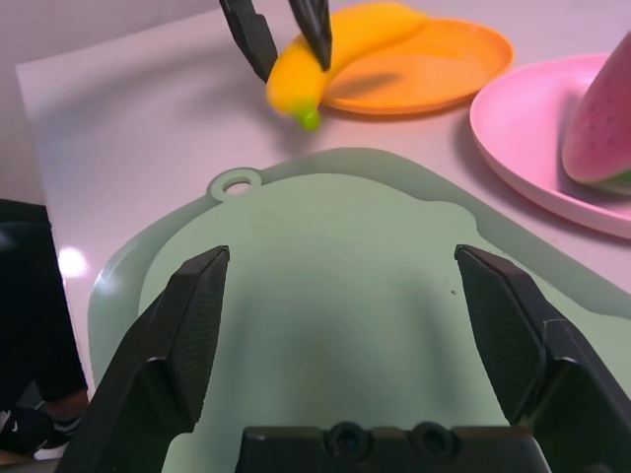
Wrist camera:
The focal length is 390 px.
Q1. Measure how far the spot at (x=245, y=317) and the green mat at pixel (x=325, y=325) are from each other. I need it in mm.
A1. The Euclidean distance from the spot at (x=245, y=317) to the green mat at pixel (x=325, y=325) measures 40 mm.

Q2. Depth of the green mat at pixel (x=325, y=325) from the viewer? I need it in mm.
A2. In this image, the depth of the green mat at pixel (x=325, y=325) is roughly 179 mm.

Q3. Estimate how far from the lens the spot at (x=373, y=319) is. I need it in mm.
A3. Along the camera's viewing axis, the spot at (x=373, y=319) is 177 mm out.

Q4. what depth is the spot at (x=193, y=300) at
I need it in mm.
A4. In camera coordinates, the spot at (x=193, y=300) has a depth of 97 mm.

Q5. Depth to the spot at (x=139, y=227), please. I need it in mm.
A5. Judging by eye, the spot at (x=139, y=227) is 252 mm from the camera.

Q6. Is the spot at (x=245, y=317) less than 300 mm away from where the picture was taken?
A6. Yes.

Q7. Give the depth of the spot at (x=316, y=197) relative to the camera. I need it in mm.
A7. The estimated depth of the spot at (x=316, y=197) from the camera is 247 mm.

